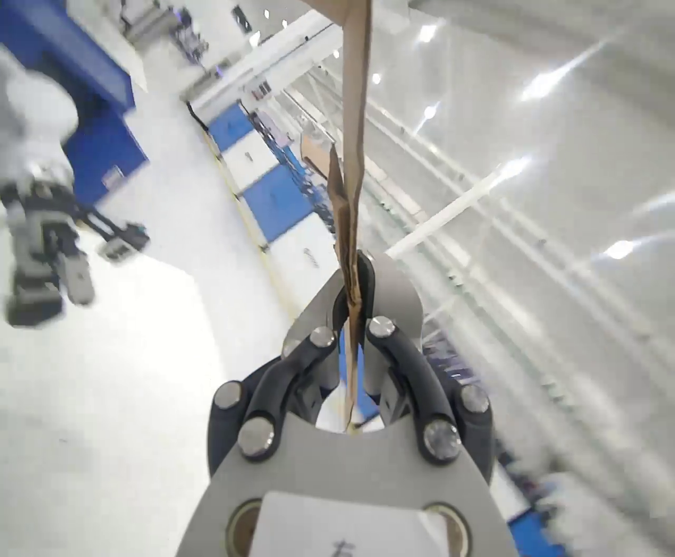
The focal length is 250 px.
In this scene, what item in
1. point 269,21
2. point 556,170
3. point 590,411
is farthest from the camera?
point 269,21

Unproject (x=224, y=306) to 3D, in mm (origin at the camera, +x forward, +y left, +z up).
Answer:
(2229, 1085, -397)

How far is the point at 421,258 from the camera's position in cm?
547.0

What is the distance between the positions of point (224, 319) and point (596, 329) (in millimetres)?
5214

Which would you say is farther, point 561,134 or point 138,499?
point 561,134

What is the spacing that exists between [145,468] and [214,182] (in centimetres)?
450.5

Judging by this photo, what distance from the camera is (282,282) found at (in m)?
3.865

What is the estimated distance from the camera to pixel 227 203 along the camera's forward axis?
4037mm

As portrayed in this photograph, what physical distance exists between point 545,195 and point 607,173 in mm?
787

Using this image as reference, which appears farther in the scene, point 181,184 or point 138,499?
point 181,184

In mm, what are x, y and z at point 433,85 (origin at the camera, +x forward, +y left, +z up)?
(3915, -1387, 2788)

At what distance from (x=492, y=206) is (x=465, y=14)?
8.818 ft

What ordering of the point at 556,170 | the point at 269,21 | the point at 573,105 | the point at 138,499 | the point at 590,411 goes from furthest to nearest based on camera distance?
1. the point at 269,21
2. the point at 590,411
3. the point at 556,170
4. the point at 573,105
5. the point at 138,499

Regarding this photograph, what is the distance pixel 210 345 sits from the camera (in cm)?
71.3

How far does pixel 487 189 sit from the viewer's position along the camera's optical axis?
12.868 feet

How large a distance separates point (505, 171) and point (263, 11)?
574.2cm

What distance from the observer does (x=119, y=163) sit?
896 millimetres

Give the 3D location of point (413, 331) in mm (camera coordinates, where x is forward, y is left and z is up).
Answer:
(92, -25, -25)

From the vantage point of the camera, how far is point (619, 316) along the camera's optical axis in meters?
3.405

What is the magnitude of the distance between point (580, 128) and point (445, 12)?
89.98 inches

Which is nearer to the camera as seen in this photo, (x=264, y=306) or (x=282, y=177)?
(x=264, y=306)

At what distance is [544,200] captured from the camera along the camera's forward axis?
358.3cm

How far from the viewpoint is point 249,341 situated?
2.226 m
